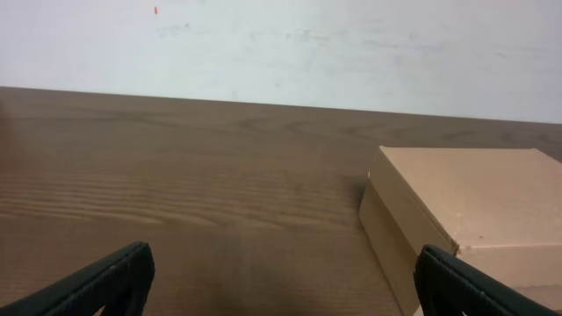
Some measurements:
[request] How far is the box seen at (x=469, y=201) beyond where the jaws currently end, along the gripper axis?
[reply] approximately 11.8 cm
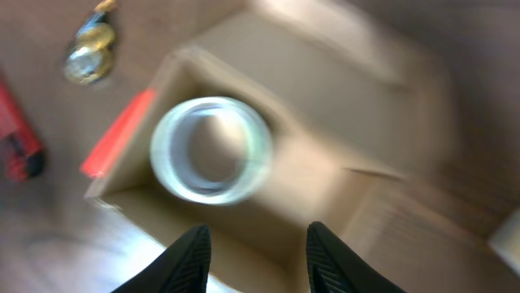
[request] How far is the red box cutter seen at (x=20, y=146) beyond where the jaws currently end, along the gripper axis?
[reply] approximately 18.8 cm
